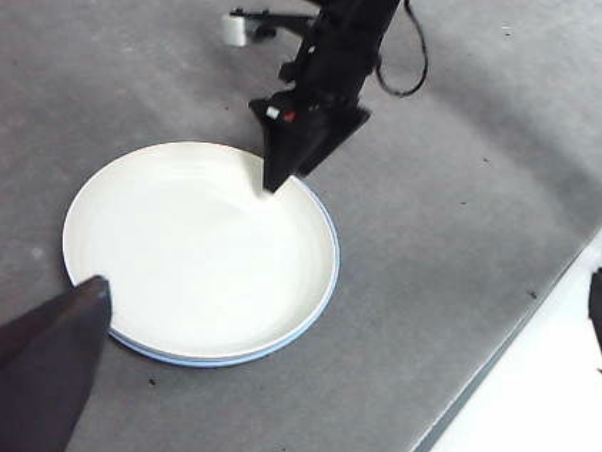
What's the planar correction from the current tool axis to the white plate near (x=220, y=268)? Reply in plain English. The alignment correction needed for the white plate near (x=220, y=268) in the gripper frame is 0.107 meters left and 0.209 meters down.
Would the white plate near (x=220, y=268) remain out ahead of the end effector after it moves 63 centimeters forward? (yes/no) no
